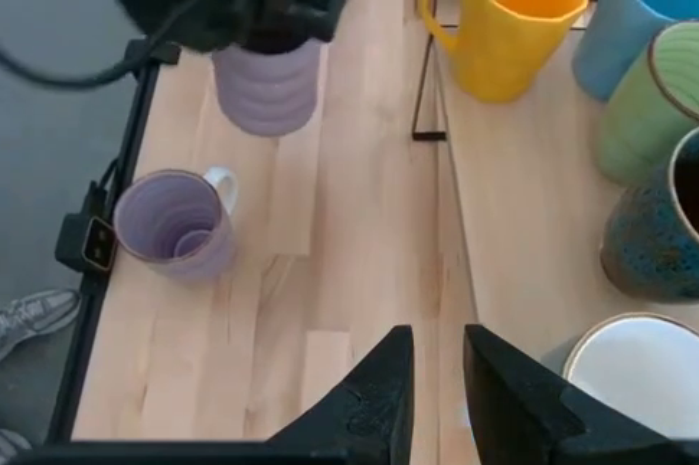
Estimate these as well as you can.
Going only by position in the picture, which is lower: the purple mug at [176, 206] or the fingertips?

the fingertips

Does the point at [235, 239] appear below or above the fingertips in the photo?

above

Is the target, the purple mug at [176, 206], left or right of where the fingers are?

left

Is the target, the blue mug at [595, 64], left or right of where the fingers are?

right

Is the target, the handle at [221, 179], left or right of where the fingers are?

left

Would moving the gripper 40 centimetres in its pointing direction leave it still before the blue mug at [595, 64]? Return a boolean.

false

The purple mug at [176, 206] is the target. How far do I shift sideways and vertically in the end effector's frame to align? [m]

0.219 metres to the left and 0.048 metres down

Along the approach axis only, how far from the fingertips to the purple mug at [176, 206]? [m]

0.330 metres

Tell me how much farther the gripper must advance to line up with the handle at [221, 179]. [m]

0.325 metres

